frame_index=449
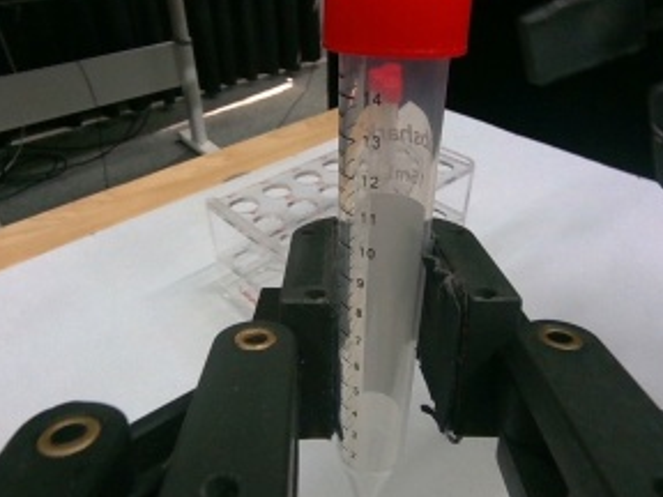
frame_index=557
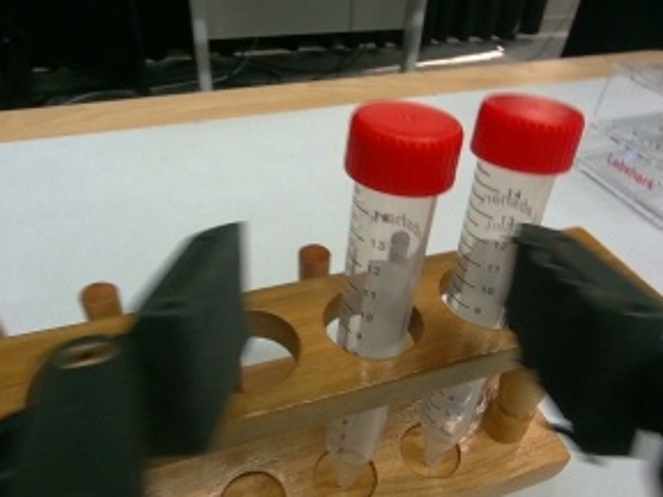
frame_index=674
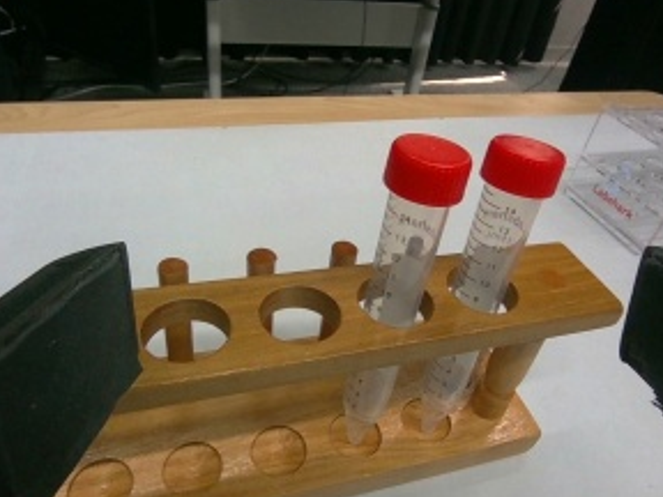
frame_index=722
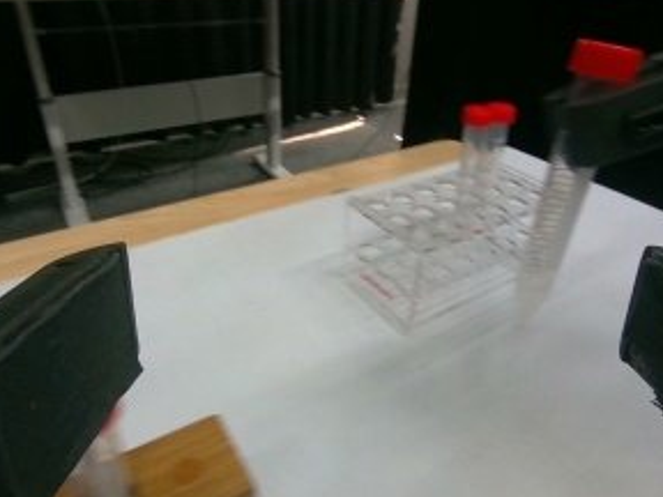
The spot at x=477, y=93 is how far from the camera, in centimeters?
140.9
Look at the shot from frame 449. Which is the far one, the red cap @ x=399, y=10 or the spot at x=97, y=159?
spot at x=97, y=159
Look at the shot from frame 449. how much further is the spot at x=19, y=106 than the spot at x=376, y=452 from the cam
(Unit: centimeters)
137.1
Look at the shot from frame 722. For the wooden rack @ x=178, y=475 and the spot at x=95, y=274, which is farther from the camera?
wooden rack @ x=178, y=475
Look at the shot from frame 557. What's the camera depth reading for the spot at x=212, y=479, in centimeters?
15.6
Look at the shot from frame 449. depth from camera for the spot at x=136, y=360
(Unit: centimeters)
28.9
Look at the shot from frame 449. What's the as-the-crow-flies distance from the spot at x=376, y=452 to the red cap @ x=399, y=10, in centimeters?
8.1
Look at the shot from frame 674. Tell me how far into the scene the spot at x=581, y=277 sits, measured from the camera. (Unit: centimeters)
16.8
